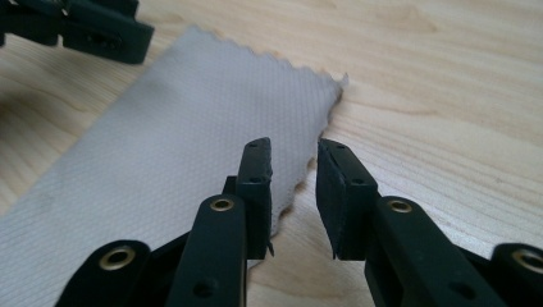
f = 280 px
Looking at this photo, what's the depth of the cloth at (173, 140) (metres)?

Approx. 0.16 metres.

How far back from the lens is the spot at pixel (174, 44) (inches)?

Approx. 8 inches.

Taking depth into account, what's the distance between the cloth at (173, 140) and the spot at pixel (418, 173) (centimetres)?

Approx. 13 centimetres.

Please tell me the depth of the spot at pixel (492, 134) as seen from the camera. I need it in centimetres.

Approx. 14 centimetres.

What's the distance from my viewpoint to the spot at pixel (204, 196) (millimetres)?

Approx. 140 millimetres.

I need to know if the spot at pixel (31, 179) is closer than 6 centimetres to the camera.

No.

